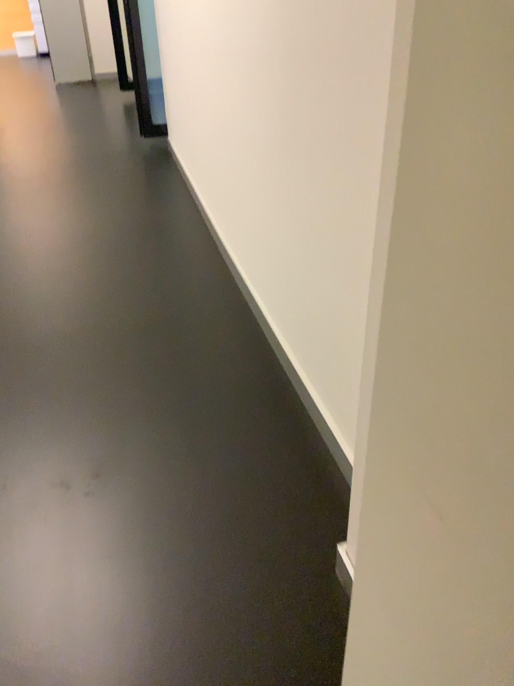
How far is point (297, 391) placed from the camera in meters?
1.77

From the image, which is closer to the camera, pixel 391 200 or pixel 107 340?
pixel 391 200

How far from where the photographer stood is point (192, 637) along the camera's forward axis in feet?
3.75

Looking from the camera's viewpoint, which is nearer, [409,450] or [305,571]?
[409,450]

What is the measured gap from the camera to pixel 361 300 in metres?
1.21

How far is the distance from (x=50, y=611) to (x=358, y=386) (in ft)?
2.63

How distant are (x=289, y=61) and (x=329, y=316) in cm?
64

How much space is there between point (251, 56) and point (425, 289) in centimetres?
149

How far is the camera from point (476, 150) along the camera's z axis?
380mm

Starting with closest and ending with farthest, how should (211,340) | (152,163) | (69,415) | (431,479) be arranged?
(431,479) < (69,415) < (211,340) < (152,163)

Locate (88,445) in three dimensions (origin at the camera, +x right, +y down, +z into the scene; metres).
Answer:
(-0.48, 0.31, 1.62)

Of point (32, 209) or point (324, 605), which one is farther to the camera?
point (32, 209)

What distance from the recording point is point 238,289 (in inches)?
92.0

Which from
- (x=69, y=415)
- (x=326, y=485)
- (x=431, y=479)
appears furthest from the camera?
(x=69, y=415)

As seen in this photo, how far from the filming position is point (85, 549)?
132cm

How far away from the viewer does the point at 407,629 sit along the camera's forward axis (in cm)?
64

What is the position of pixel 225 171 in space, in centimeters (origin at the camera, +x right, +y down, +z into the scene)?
(-13, -67, 232)

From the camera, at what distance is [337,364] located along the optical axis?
1.44 m

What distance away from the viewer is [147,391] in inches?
71.5

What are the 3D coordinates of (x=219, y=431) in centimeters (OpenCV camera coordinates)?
(-11, 28, 165)

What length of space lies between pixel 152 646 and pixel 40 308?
1.52 m

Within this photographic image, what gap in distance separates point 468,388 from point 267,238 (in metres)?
1.47

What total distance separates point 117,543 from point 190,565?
0.61ft
